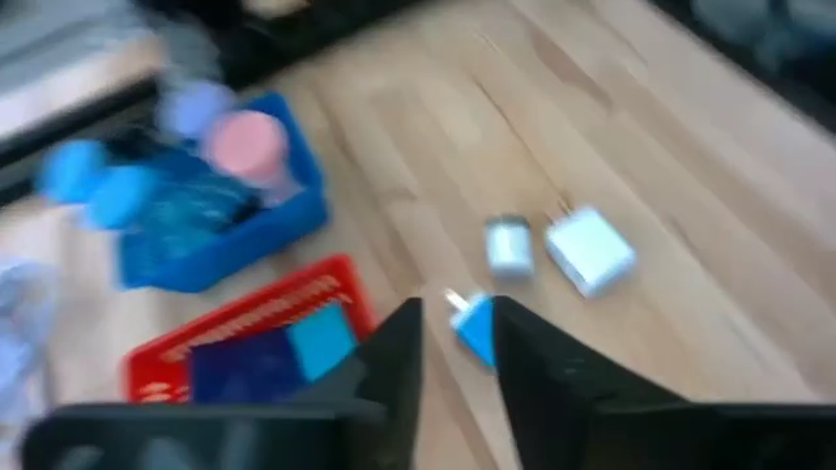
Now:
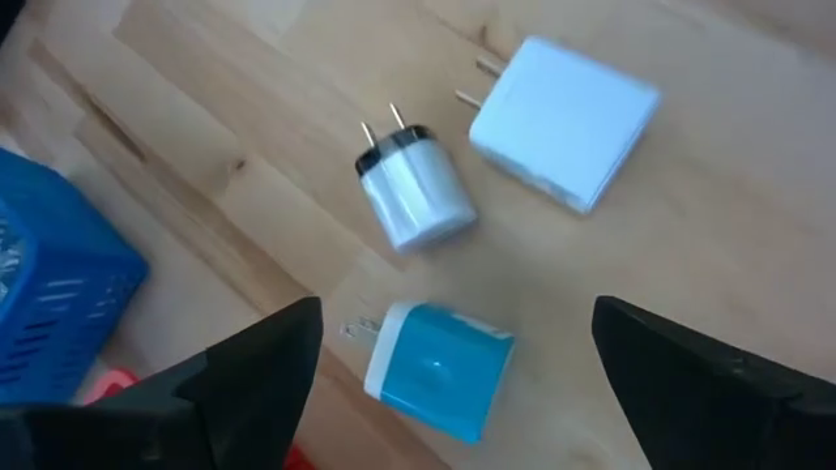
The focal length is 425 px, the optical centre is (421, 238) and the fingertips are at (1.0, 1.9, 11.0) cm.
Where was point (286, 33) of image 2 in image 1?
[466, 146]
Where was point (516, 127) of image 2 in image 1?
[570, 238]
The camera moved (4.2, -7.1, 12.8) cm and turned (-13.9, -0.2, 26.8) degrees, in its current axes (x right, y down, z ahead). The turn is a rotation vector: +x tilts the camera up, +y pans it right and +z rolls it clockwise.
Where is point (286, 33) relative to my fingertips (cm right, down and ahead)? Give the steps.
Same point in image 1: (466, 146)
Lens distortion: small
Without the rotation = (466, 146) rotated by (13.9, 0.2, -26.8) degrees = (396, 21)
Parallax in x = 396 − 286 = 110 px
Pixels from centre = 396 − 421 = -25 px
Depth = (focal length × move right − pixels from centre × move ahead) / parallax = (425 × 4.2 − (-25) × 12.8) / 110 = (1785 − (-320)) / 110 = 2105 / 110 = 19.1 cm
Right of the camera ≈ -6.1 cm
Down from the camera ≈ -9.4 cm
From the fingertips = (right, down, depth) − fingertips = (-6.1, -9.4, 19.1) − (1.0, 1.9, 11.0) = (-7.1, -11.3, 8.1) cm
Is that point where the fingertips would close? no
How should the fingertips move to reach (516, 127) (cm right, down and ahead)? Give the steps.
Same point in image 1: (570, 238)
Lens distortion: small
Without the rotation = (570, 238) rotated by (13.9, 0.2, -26.8) degrees = (538, 64)
Parallax in y = 64 − 127 = -63 px
Pixels from centre = 64 − 238 = -174 px
Depth = (focal length × move down − pixels from centre × move ahead) / parallax = (425 × (-7.1) − (-174) × 12.8) / (-63) = (-3017.5 − (-2227.2)) / (-63) = -790.3 / (-63) = 12.5 cm
Right of the camera = (x − centre x) × depth / focal length = (516 − 421) × 12.5 / 425 = 2.8 cm
Down from the camera = (y − centre y) × depth / focal length = (127 − 238) × 12.5 / 425 = -3.3 cm
From the fingertips = (right, down, depth) − fingertips = (2.8, -3.3, 12.5) − (1.0, 1.9, 11.0) = (1.8, -5.2, 1.5) cm
Is that point where the fingertips would close? no
